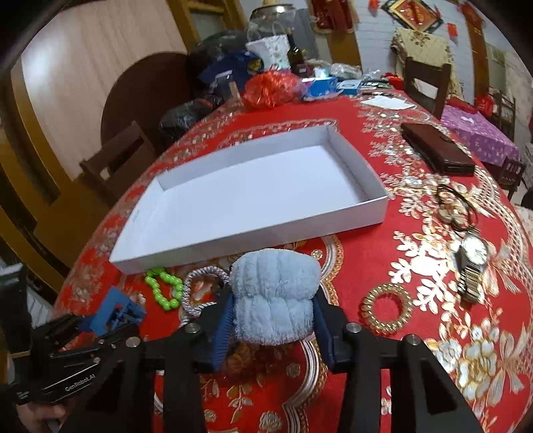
### How wide is the pale blue fluffy scrunchie at [274, 284] from the gripper's point of view in inches? Reply in plain English.
About 1.6 inches, judging by the image.

### Depth to the dark wallet at [428, 134], please. Give it in inches. Reply in plain English.
That's 9.8 inches.

